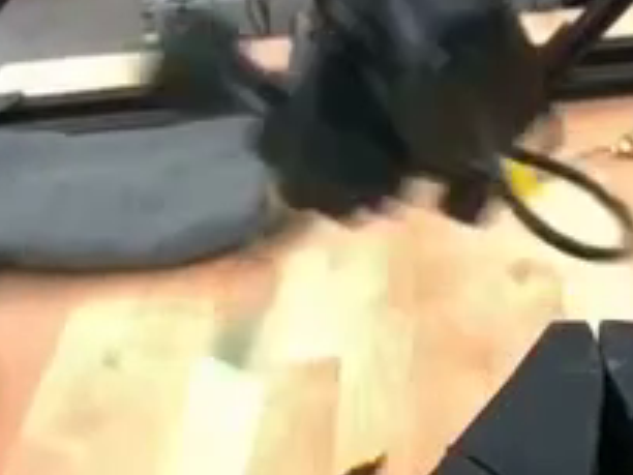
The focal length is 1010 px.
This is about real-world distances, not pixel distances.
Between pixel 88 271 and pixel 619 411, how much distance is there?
2.250ft

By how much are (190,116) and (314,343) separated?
0.984 feet

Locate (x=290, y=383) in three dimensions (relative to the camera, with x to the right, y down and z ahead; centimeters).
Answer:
(-1.3, 8.7, 61.5)

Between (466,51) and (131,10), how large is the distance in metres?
3.019

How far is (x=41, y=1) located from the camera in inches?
134.98

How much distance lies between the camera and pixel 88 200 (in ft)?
2.543

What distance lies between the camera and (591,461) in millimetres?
74

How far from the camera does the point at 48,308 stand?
0.721 metres

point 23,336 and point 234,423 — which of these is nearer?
point 234,423

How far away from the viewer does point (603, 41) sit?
86.3 centimetres

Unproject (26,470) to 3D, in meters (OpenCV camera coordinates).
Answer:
(-0.158, 0.130, 0.603)

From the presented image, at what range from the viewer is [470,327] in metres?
0.624

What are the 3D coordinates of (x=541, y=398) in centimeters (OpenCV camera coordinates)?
(1.9, 1.4, 8.3)

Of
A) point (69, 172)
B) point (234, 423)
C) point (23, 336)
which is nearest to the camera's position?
point (234, 423)

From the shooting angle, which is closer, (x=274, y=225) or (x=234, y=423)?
(x=234, y=423)

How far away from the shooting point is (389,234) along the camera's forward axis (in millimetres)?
718

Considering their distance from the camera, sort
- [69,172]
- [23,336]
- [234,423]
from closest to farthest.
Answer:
[234,423] < [23,336] < [69,172]

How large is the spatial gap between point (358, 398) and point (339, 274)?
0.387ft

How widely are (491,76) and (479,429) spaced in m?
0.320

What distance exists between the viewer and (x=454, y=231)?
2.324ft

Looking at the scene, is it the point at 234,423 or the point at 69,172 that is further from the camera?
the point at 69,172

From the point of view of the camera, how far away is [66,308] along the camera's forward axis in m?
0.717

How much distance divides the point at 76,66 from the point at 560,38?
0.474m
